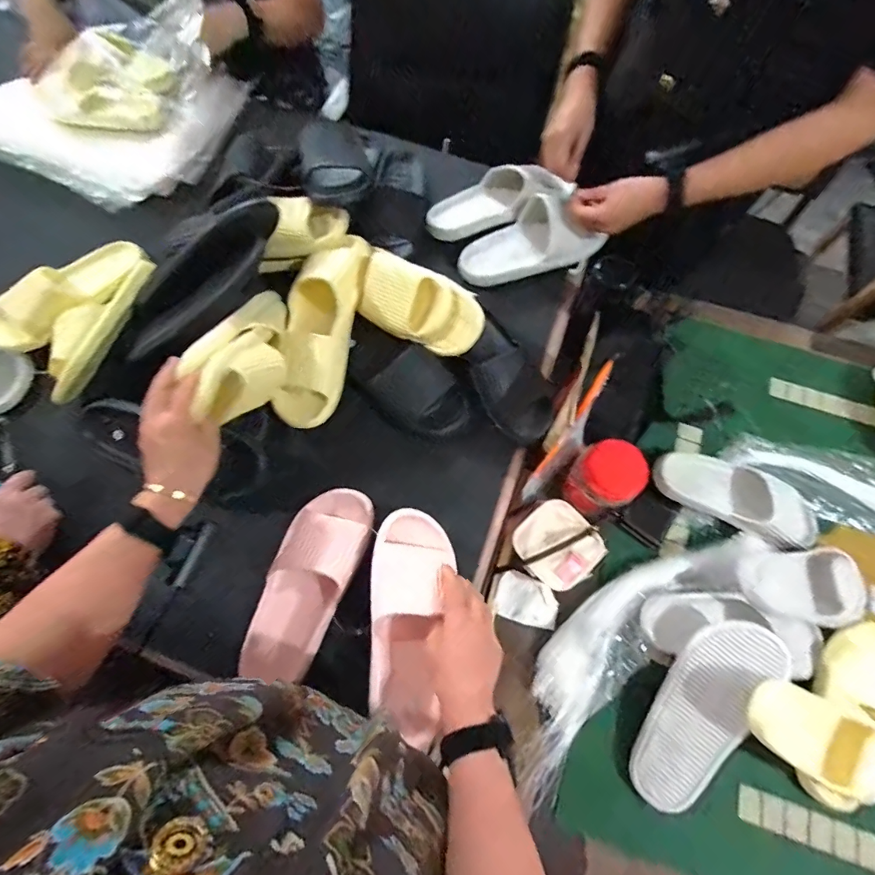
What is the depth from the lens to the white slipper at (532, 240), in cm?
77.5
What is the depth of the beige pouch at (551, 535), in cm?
66.6
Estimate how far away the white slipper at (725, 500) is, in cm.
72.3
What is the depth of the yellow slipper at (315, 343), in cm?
66.0
